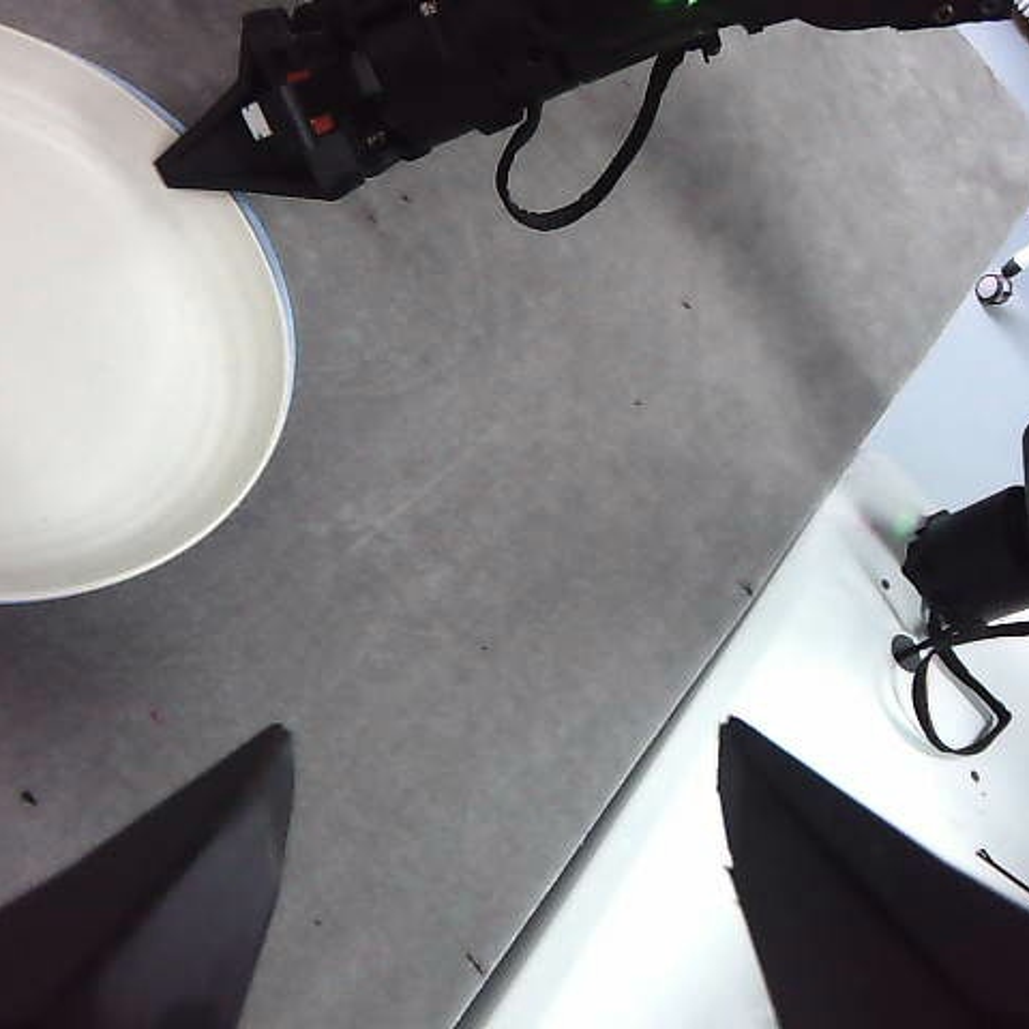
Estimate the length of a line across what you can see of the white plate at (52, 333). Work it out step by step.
Physical size ≈ 17.1 cm
Opposite edges: (49, 597), (52, 48)
Apparent size = √((52 - 49)² + (597 - 48)²) = 549 px
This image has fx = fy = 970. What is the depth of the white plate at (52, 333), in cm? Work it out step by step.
Distance from the camera = focal length × physical size / apparent size = 970 × 17.1 / 549 = 30.2 cm
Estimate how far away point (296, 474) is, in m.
0.378
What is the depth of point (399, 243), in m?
0.444
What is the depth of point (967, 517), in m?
0.508
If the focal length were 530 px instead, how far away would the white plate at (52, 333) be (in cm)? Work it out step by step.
Distance from the camera = focal length × physical size / apparent size = 530 × 17.1 / 549 = 16.5 cm
